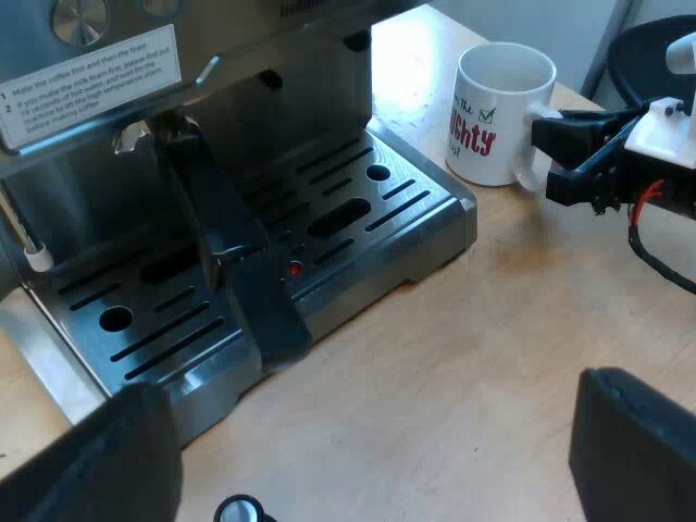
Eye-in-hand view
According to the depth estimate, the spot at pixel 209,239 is 0.262 m from the camera.
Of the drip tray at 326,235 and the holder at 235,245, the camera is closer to the holder.
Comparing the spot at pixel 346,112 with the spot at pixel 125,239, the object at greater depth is the spot at pixel 346,112.
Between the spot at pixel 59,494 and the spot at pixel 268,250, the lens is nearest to the spot at pixel 59,494.
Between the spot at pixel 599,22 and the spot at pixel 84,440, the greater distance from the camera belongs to the spot at pixel 599,22.
